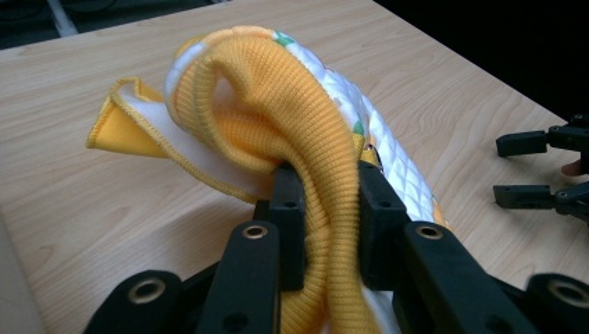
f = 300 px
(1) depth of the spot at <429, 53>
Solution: 41.9 cm
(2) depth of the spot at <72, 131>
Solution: 25.6 cm
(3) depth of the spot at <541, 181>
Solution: 30.3 cm
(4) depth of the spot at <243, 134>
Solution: 9.8 cm
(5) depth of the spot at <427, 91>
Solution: 36.5 cm
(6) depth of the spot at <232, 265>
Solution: 6.0 cm
